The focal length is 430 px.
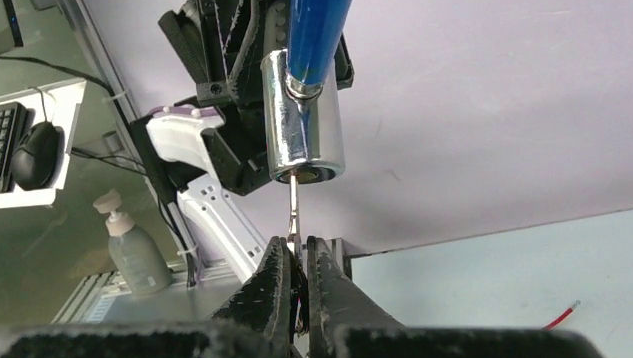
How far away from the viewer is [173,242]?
857 millimetres

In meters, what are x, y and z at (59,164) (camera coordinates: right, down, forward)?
(-0.364, -0.021, 0.595)

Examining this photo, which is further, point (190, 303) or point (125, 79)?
point (190, 303)

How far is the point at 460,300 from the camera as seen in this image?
63.6 centimetres

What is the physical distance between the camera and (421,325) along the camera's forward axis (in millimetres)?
613

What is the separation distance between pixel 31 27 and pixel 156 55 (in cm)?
19.3

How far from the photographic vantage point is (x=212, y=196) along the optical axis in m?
0.55

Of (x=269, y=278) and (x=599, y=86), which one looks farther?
(x=599, y=86)

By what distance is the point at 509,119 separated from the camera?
73.0cm

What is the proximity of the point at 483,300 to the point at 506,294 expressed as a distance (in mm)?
35

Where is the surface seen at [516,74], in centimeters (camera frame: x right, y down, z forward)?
(31.6, -16.5, 69.6)

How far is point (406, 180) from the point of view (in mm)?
788

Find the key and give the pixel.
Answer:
(293, 205)

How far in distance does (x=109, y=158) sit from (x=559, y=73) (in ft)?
2.50

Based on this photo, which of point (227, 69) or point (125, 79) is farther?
point (125, 79)

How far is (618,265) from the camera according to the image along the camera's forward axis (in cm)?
62.5

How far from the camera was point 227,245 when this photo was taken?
52.3cm

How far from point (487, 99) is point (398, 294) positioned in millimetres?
348

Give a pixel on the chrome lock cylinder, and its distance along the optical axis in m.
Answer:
[304, 115], 0.121 m
